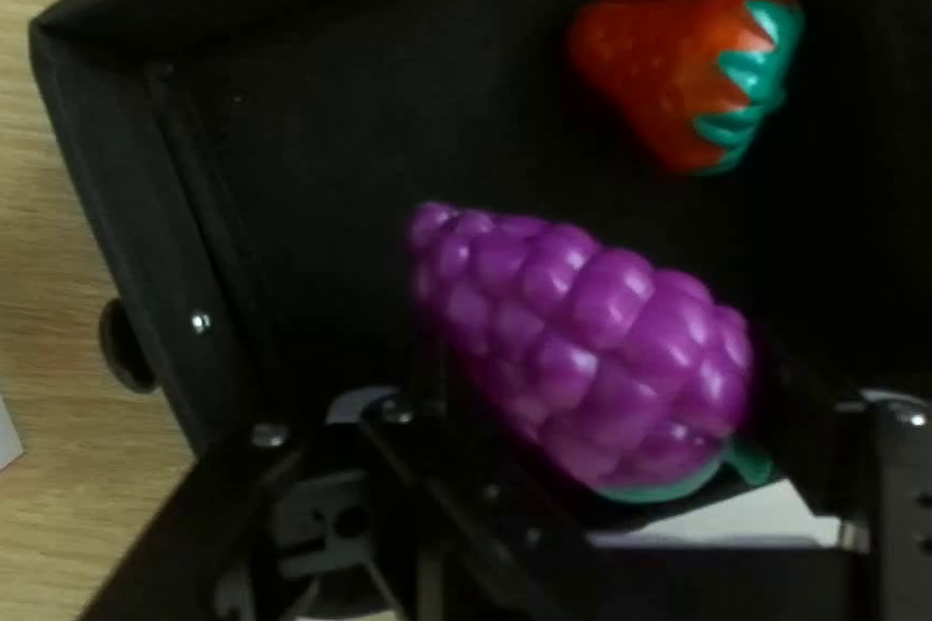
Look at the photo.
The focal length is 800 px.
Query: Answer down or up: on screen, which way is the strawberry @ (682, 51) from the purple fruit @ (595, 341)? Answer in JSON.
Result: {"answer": "up"}
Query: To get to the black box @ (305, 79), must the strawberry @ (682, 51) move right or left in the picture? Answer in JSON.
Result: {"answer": "left"}
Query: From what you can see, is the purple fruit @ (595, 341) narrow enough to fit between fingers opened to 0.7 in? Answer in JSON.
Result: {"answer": false}
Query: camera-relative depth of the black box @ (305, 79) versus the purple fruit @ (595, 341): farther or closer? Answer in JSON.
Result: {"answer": "farther"}
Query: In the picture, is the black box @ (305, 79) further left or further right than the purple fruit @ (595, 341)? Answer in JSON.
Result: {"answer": "left"}
